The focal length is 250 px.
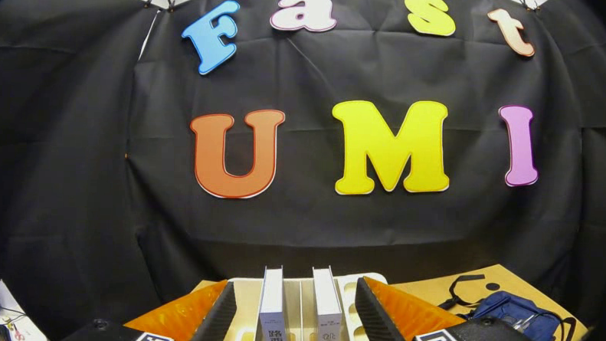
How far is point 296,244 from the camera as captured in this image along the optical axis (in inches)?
25.72

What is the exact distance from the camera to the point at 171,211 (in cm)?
68.9

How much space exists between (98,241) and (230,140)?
1.884 ft

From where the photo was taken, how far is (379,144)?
0.605 m

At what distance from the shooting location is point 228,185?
667 millimetres

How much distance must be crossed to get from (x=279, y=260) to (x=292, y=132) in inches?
16.49

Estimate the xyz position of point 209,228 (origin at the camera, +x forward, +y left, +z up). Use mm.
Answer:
(685, 286, -201)

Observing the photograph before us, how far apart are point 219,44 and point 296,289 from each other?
0.838 m

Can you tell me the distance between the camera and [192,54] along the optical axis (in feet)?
2.247

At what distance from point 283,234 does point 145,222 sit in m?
0.479

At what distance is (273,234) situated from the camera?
2.160ft

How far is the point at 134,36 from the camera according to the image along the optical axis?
1.993ft

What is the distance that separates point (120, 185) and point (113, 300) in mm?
472

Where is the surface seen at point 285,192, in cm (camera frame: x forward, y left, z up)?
(64.6, 4.7, -6.8)

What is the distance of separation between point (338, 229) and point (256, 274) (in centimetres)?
31.3

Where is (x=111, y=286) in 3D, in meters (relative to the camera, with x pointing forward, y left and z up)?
(0.536, 0.648, -0.438)

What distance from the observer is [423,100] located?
0.583 meters

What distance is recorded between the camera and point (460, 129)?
1.890 feet
